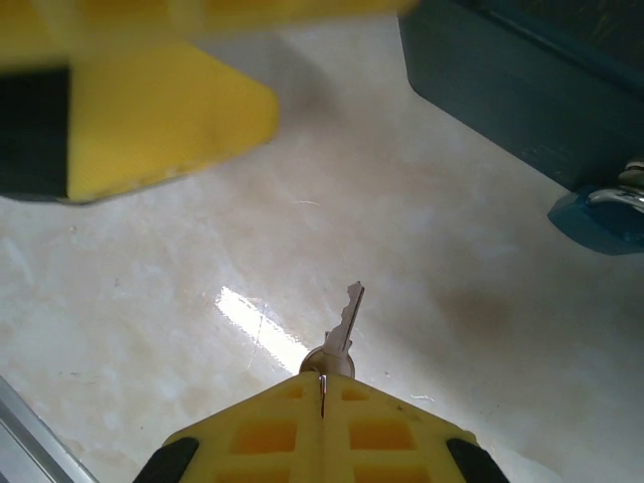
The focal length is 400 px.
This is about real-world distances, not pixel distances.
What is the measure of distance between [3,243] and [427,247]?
21.2cm

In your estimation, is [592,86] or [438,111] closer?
[592,86]

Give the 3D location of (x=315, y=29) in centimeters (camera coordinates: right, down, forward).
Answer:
(-0.3, -8.6, 15.7)

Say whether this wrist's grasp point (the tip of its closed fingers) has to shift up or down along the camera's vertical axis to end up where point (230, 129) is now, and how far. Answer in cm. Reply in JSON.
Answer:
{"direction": "up", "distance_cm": 7.0}

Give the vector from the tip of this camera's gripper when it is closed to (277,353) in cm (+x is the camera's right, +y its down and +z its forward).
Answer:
(-1.9, 0.8, 6.7)

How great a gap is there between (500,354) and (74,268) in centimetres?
19.1

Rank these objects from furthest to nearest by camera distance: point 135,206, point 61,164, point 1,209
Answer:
1. point 1,209
2. point 135,206
3. point 61,164

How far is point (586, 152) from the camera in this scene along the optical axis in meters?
0.097

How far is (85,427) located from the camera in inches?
7.34

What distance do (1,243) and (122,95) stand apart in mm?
154

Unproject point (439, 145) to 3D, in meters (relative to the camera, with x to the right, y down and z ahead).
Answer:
(0.042, -0.036, 0.143)

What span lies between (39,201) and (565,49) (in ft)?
0.411

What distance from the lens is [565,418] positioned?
0.429 feet

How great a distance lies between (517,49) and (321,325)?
11.2 centimetres

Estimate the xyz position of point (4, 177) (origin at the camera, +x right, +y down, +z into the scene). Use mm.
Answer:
(-79, -17, 98)

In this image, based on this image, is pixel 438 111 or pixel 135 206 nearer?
pixel 438 111

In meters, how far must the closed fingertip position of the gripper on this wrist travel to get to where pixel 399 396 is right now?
0.063

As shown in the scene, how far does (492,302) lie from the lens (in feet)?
0.451

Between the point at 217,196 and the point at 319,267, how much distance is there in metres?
0.054

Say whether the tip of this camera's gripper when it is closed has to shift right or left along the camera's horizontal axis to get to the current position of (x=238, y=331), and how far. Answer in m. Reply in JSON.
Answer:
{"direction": "left", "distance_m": 0.035}

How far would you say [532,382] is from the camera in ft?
0.439

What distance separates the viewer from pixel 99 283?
18.5cm

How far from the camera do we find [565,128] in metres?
0.092

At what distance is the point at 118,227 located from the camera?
0.600 feet

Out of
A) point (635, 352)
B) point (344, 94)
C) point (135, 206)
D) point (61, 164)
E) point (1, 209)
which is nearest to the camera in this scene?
point (61, 164)

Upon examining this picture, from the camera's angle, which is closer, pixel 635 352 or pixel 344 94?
pixel 635 352

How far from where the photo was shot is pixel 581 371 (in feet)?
0.425
